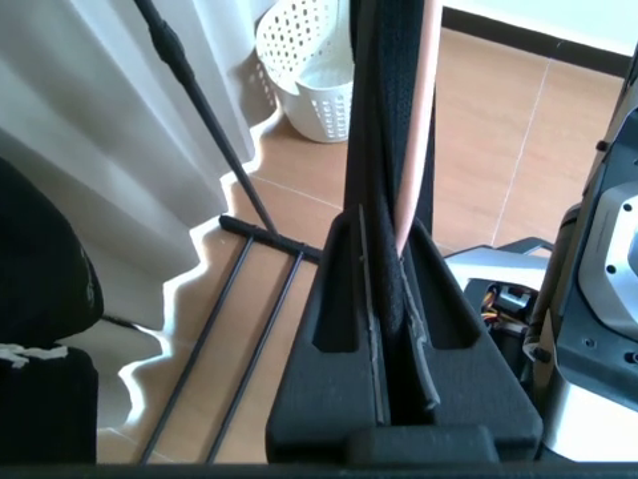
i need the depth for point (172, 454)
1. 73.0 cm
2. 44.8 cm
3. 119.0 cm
3.
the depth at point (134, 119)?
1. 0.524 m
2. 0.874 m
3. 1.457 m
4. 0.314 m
2.
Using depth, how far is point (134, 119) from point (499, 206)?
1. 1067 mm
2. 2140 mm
1.
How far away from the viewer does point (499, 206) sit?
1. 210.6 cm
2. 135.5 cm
2.
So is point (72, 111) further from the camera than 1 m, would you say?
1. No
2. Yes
1.
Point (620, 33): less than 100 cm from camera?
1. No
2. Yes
1.
